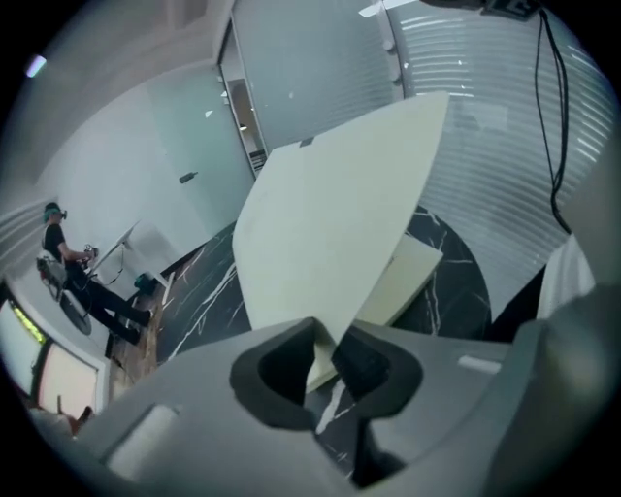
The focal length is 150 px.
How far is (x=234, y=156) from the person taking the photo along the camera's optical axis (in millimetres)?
1488

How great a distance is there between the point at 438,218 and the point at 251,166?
2.051 m

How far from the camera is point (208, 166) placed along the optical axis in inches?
52.59

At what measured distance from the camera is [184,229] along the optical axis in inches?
59.14

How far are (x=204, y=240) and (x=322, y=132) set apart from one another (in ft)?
6.504

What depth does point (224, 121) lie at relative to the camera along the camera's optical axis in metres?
1.224

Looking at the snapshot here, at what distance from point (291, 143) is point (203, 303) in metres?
0.898

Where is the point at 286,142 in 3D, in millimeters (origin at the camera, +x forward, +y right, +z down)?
(789, -178, -648)

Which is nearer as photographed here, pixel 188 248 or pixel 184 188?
pixel 184 188

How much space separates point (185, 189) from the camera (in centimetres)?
126.0

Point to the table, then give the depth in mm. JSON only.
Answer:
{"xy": [200, 307], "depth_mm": 257}

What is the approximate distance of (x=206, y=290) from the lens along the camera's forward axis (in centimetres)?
28.7

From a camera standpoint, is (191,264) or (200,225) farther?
(200,225)

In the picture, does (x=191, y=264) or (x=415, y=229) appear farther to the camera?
(x=191, y=264)

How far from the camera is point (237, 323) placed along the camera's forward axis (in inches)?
8.62

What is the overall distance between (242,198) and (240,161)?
0.472 metres

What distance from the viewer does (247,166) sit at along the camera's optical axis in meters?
1.653

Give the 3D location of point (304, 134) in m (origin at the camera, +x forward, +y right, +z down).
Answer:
(0.645, -0.058, -0.577)
